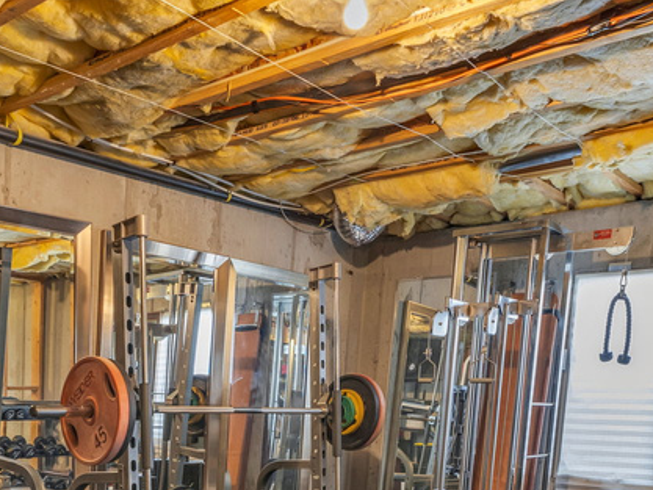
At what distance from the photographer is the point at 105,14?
3046 mm

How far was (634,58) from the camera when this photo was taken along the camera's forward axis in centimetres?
323

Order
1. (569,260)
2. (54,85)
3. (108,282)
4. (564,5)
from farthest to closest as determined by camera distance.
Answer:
(569,260)
(108,282)
(54,85)
(564,5)

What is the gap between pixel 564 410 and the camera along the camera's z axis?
5.02 m

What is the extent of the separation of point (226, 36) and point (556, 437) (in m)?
3.46

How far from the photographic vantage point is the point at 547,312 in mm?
4653

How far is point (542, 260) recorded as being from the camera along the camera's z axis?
177 inches

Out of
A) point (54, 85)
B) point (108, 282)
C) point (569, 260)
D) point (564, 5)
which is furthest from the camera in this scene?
point (569, 260)

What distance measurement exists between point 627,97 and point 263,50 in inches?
70.6

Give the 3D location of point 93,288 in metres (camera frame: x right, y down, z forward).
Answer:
(-1.42, 0.29, 4.32)

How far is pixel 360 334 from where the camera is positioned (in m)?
6.16

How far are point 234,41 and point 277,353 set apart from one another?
263 centimetres

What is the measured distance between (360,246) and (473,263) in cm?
131

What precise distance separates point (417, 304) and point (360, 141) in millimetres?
1349

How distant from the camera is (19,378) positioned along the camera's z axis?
5.78 metres

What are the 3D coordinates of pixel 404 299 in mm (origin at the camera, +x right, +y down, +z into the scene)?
(610, 457, 5568)

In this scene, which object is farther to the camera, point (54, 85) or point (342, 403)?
point (342, 403)

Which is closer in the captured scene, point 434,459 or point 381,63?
point 381,63

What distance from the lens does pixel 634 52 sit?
3.19m

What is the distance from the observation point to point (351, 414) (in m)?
4.46

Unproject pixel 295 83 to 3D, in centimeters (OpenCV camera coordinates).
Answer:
(-16, -77, 371)

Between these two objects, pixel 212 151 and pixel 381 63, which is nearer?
pixel 381 63

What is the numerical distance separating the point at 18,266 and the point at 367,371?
289 centimetres
